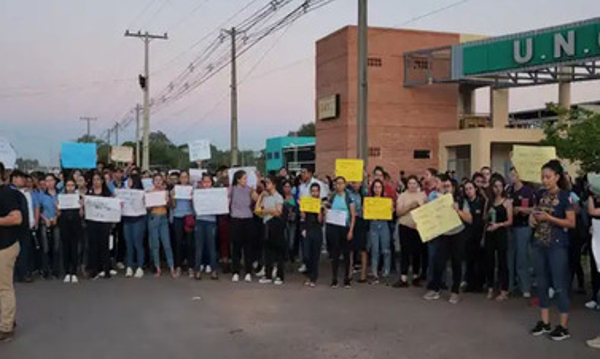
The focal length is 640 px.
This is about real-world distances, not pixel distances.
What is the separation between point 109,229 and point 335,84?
23210 millimetres

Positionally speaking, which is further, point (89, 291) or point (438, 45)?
point (438, 45)

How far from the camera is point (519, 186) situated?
9543 millimetres

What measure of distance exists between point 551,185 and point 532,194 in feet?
6.28

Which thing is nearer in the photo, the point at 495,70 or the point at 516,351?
the point at 516,351

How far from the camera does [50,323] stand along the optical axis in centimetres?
785

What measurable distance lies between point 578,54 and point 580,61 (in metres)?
0.28

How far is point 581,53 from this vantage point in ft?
81.4

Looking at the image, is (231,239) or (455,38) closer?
(231,239)

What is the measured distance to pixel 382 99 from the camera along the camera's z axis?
107 ft

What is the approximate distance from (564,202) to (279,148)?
57.9 metres

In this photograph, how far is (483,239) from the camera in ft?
32.2

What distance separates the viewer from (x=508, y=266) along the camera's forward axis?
967 cm

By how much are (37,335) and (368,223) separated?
19.6 feet

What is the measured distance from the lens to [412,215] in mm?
9878

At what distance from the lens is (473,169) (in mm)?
31021

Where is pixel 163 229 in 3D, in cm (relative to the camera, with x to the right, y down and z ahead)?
(-250, 91, 1156)

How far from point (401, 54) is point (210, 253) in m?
24.1

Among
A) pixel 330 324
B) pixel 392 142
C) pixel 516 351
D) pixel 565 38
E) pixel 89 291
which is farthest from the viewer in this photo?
pixel 392 142

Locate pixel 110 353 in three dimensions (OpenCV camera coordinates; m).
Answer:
(-1.95, 1.79, 6.52)

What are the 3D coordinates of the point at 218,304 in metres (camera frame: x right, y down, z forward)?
(-1.16, 1.78, 9.02)

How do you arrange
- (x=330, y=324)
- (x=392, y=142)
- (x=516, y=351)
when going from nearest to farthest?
1. (x=516, y=351)
2. (x=330, y=324)
3. (x=392, y=142)

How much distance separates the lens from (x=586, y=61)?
2500cm
